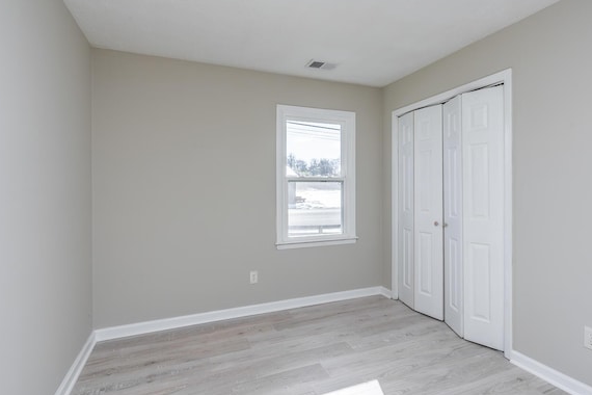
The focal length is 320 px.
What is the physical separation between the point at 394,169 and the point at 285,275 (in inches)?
70.1

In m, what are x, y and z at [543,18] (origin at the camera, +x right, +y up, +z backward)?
(1.74, 1.26, -2.22)

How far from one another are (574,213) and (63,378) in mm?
3489

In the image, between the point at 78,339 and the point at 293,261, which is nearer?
the point at 78,339

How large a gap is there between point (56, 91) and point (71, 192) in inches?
27.2

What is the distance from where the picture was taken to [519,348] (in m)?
2.40

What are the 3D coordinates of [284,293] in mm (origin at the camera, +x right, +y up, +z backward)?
(-129, -1068, -3588)

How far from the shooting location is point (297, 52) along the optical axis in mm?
2973

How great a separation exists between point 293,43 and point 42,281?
246 cm

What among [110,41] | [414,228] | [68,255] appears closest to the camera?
[68,255]

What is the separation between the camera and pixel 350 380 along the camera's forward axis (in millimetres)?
2244

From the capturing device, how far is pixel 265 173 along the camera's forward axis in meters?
3.47

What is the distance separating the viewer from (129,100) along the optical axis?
296cm

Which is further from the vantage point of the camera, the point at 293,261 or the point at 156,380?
the point at 293,261

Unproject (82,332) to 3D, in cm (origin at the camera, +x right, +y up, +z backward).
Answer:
(-167, -106, -258)

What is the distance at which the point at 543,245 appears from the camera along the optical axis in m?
2.25

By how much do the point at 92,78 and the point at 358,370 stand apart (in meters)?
3.26

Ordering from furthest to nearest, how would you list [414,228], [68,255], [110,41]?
[414,228]
[110,41]
[68,255]

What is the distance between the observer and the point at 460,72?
2.88m

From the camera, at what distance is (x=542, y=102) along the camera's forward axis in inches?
88.2

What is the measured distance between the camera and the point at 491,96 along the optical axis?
2595 millimetres

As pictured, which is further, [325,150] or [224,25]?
[325,150]

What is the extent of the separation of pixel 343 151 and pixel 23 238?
3068 mm
